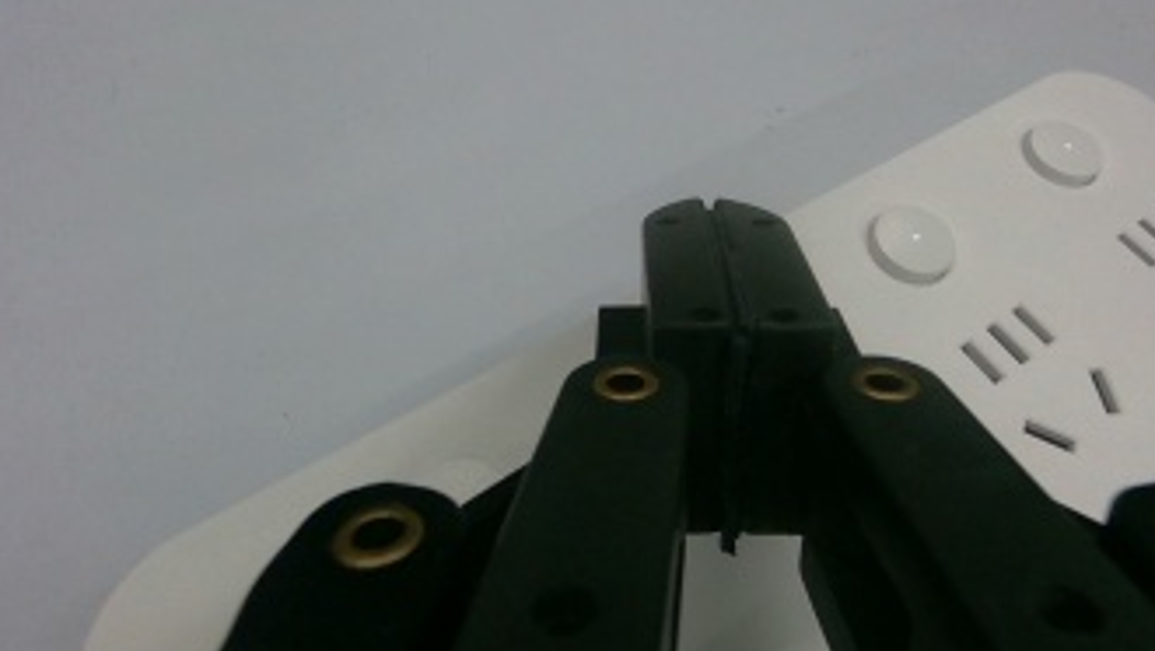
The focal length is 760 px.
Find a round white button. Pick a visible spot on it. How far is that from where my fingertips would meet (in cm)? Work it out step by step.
Where the fingertips would meet: pixel (722, 314), depth: about 11.2 cm
Round white button: pixel (911, 239), depth: about 12.9 cm
Ahead = object depth - fingertip depth = 12.9 - 11.2 = 1.7 cm
Right of the fingertips: about 3.4 cm
Down from the fingertips: about -1.2 cm
Distance = sqrt(ahead^2 + right^2 + down^2) = sqrt(1.7^2 + 3.4^2 + (-1.2)^2) = 4.0 cm
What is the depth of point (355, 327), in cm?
14.9
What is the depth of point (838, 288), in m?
0.124
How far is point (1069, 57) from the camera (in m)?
0.217
